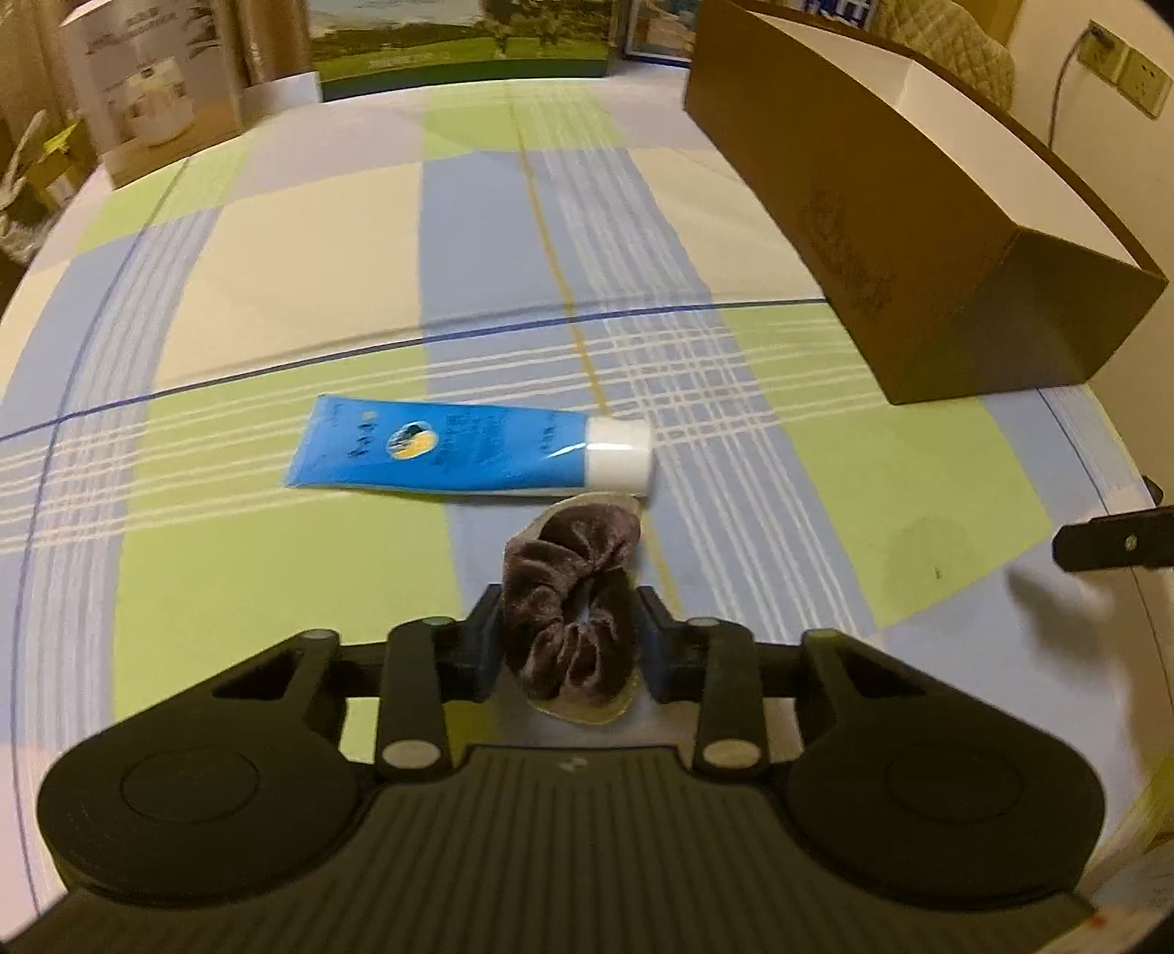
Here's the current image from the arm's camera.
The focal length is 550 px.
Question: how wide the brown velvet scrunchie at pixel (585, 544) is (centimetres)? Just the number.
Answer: 3.2

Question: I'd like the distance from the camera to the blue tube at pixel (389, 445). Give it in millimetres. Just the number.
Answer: 202

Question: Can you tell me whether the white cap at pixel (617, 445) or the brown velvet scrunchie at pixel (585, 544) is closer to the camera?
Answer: brown velvet scrunchie

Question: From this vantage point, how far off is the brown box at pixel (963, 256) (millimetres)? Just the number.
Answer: 174

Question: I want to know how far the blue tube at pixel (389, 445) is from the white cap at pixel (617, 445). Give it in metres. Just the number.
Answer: 0.087

